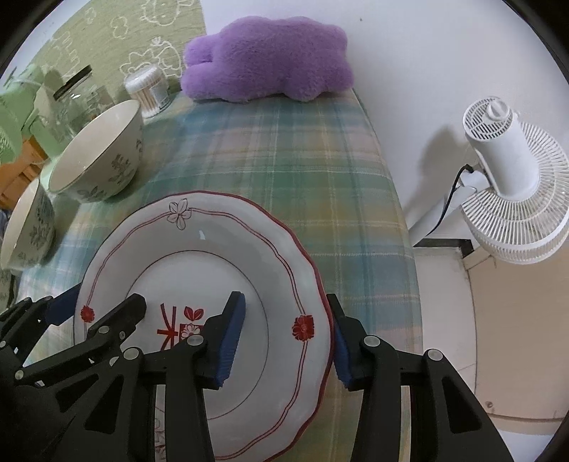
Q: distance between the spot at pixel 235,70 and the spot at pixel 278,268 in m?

Approx. 0.240 m.

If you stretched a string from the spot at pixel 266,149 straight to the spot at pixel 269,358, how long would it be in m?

Approx. 0.176 m.

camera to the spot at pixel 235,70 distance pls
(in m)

Approx. 0.197 m.

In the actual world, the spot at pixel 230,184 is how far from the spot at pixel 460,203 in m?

Approx. 0.397 m.

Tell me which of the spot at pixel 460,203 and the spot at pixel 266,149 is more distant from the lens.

The spot at pixel 460,203.

